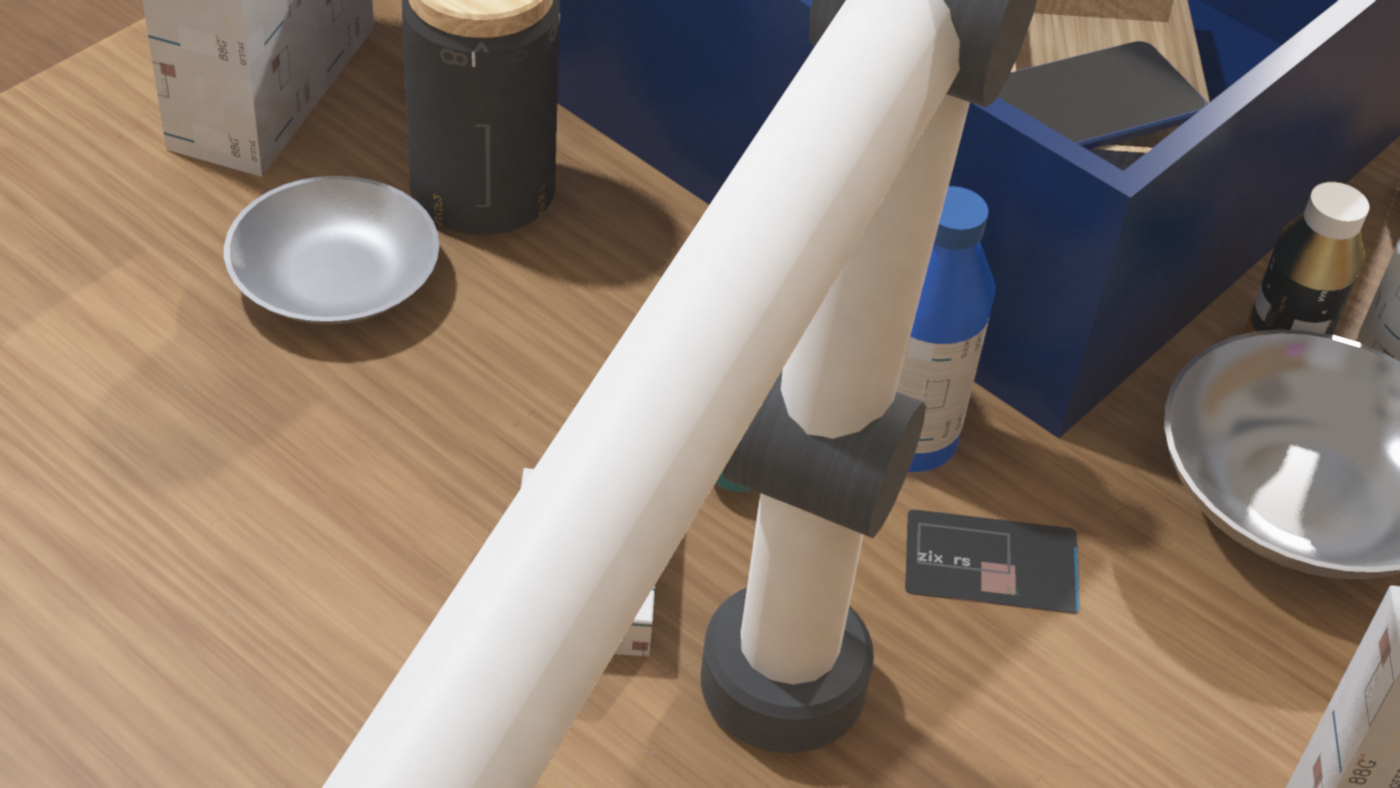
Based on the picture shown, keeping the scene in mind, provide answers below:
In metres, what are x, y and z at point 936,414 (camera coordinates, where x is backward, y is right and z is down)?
(-1.024, 0.119, 0.010)

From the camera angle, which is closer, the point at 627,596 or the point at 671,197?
the point at 627,596

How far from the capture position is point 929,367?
1.00 m

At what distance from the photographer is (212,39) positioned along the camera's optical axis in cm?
111.1

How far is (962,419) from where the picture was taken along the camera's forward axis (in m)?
1.05

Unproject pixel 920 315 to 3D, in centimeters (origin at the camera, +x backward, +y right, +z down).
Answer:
(-97.6, 10.5, -3.8)

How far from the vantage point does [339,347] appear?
1.09m

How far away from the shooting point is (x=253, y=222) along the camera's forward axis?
3.681 feet

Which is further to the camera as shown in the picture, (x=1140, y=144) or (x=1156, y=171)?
(x=1140, y=144)

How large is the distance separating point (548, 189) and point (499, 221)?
3.6cm

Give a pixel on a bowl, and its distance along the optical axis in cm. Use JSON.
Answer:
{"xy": [331, 249], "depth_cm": 113.2}

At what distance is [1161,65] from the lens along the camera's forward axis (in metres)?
1.22

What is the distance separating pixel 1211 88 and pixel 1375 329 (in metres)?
0.24

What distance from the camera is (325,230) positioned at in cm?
114.1

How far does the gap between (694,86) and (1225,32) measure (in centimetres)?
40.2

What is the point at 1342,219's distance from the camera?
41.52 inches

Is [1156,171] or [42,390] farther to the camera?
[42,390]

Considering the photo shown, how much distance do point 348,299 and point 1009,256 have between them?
1.167 ft
